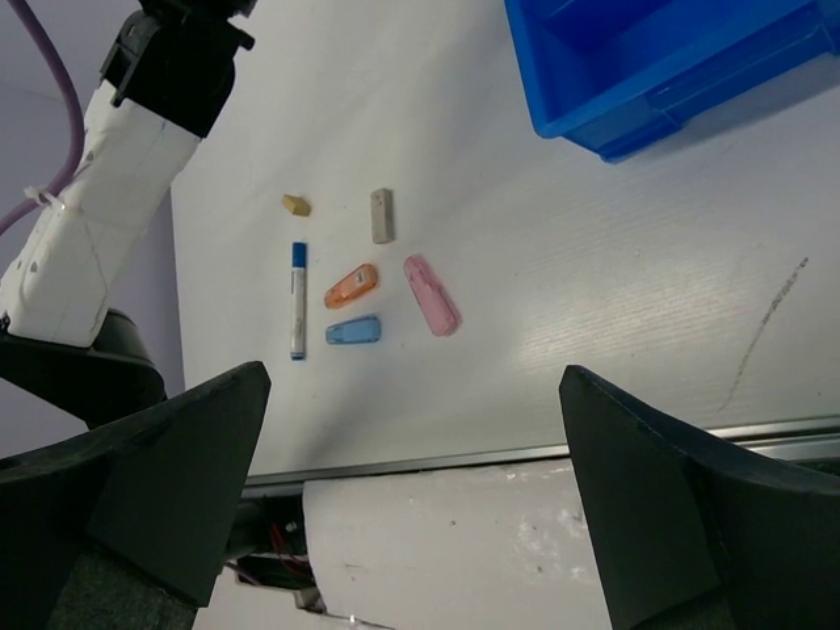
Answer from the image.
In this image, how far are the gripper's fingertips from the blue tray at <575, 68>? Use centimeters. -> 29.5
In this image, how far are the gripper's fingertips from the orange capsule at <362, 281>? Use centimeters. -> 39.2
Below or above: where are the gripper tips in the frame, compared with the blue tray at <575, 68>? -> below
